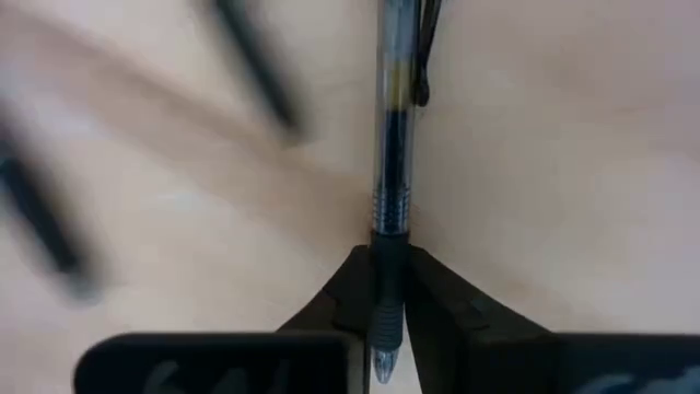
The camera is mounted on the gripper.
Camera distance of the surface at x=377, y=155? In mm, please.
90 millimeters
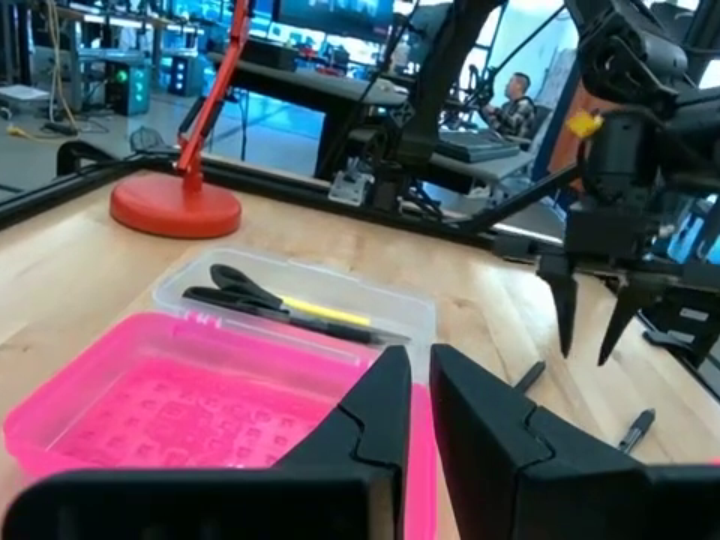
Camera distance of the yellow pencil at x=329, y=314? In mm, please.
444 millimeters
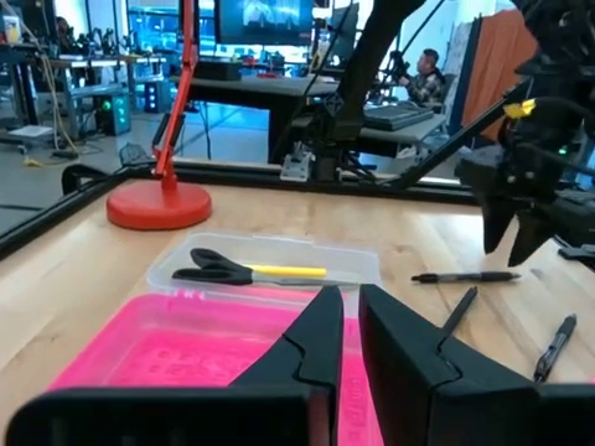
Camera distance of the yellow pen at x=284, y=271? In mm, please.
454 millimeters
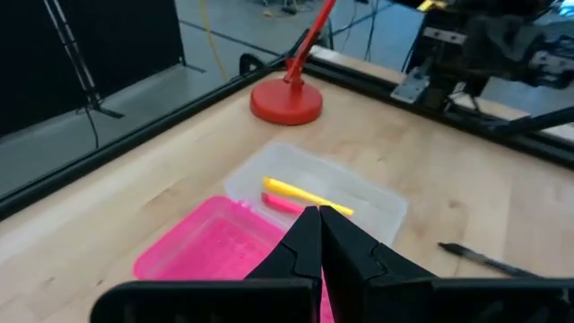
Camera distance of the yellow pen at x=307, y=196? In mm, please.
409 millimeters
